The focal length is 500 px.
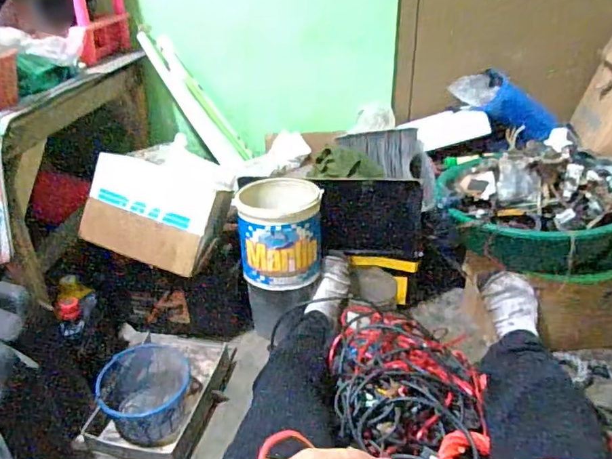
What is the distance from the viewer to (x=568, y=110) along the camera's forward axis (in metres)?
1.48

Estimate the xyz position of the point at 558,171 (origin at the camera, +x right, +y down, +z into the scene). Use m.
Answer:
(0.452, -0.103, 1.018)

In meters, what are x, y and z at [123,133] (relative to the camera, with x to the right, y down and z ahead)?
(-0.490, -0.257, 1.287)

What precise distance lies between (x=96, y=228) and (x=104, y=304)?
7.46 inches

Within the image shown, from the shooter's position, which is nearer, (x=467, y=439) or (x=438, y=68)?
(x=467, y=439)

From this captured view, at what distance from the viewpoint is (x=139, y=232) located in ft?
3.28

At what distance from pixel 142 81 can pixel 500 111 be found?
0.91 metres

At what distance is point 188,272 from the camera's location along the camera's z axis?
39.84 inches

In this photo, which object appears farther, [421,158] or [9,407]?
[421,158]

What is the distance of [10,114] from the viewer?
82.6 cm

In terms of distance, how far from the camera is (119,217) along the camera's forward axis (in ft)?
3.25

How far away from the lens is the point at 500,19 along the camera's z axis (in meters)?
1.42

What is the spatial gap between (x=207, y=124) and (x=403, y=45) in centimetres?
56.1

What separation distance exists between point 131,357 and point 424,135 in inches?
35.10

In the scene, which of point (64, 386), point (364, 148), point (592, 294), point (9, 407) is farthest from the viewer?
point (364, 148)

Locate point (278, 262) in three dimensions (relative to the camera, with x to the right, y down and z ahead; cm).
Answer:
(-6.2, 7.1, 104.7)

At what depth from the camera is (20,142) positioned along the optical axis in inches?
33.59

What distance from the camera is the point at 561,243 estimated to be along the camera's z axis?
0.96 metres

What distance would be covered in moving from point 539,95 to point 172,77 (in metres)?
0.98

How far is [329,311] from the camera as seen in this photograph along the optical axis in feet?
3.57

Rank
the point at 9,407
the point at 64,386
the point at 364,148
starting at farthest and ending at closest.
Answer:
the point at 364,148
the point at 64,386
the point at 9,407

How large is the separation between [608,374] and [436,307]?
35.0cm

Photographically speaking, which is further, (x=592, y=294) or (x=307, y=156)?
(x=307, y=156)
